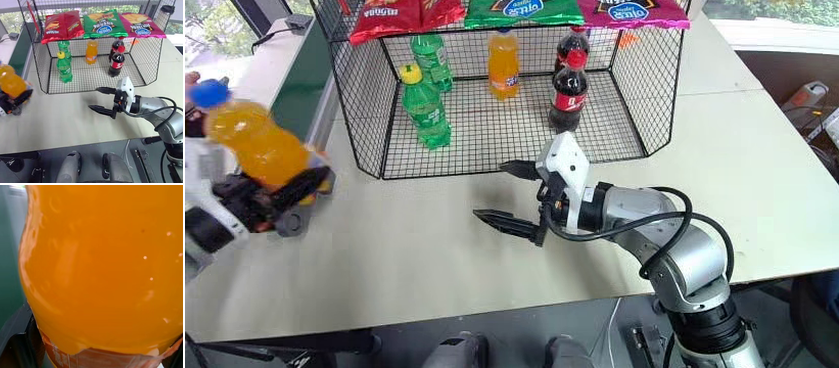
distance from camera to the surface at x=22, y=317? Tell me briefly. Approximately 6.4 centimeters.
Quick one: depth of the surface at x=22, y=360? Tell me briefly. Estimated at 6.5 centimeters.
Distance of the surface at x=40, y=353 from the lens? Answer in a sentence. The surface at x=40, y=353 sits about 7.3 centimeters away.
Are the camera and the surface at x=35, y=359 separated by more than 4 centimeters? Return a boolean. true
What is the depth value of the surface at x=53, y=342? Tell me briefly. 6.0 centimeters.
